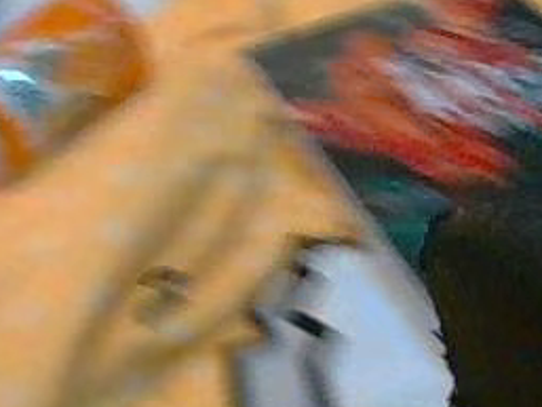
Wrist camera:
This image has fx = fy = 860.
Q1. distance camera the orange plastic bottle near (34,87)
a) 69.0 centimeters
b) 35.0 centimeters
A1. b

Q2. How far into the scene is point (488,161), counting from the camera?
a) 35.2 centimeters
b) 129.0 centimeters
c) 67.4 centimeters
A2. a

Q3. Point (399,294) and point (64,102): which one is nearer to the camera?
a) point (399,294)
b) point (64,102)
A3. a

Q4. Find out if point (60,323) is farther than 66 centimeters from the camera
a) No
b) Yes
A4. a

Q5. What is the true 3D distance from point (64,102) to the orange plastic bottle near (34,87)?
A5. 1.4 centimeters.

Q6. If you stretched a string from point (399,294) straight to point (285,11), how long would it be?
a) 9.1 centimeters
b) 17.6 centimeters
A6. b

